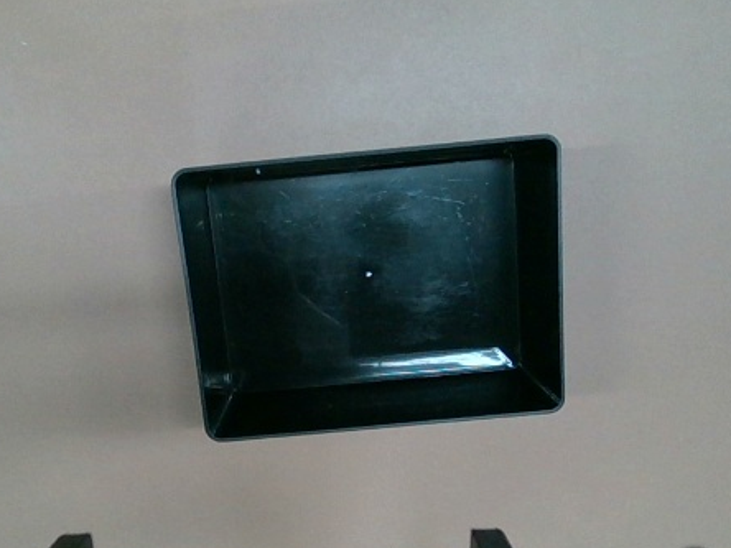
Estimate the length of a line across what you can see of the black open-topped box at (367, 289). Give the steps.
Actual size ≈ 33.3 cm
Endpoints: (190, 305), (559, 272)
Size in pixels = √((559 − 190)² + (305 − 272)²) = 370 px
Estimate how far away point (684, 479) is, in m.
0.68
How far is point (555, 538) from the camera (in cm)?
69.9
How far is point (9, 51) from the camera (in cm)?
59.9
